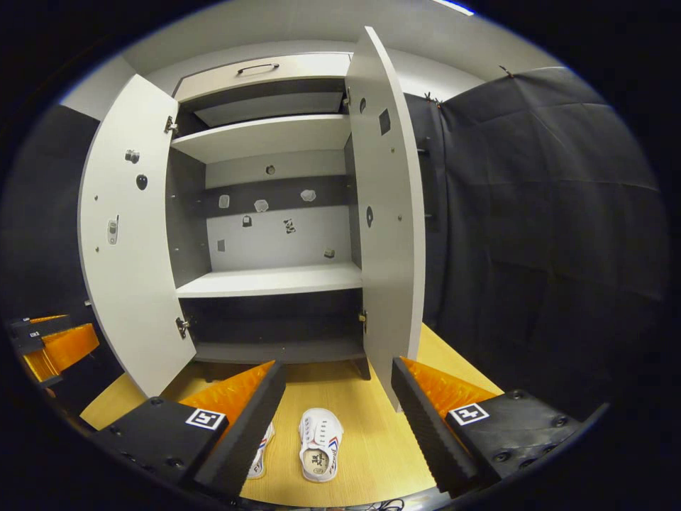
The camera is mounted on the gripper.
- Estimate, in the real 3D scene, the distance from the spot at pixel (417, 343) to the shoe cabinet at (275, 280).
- About 39.6 centimetres apart.
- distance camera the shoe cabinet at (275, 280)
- The camera is 54.5 centimetres from the shoe cabinet at (275, 280).
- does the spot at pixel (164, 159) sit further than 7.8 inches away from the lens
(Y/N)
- Y
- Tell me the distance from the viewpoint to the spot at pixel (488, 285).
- 86.8 centimetres, roughly.
